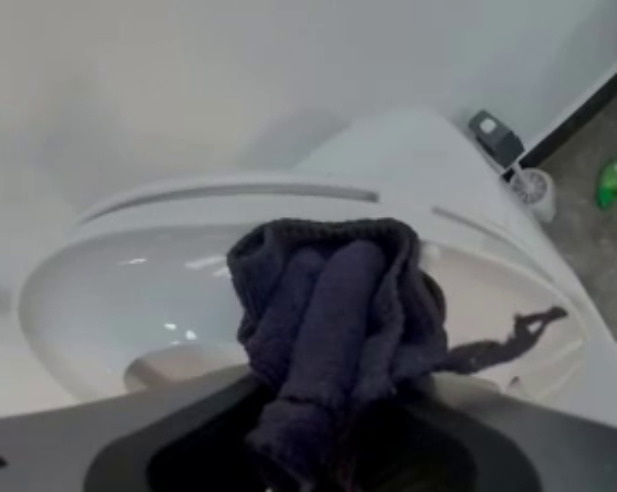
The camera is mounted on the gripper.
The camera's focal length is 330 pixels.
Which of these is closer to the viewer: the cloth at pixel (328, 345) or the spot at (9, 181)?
the cloth at pixel (328, 345)
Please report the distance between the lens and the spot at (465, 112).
around 51.2 cm
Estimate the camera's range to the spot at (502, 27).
around 39.1 cm
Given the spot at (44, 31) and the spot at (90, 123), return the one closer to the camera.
the spot at (44, 31)
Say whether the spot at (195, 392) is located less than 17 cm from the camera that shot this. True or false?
true
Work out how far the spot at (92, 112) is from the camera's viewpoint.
around 34.7 cm
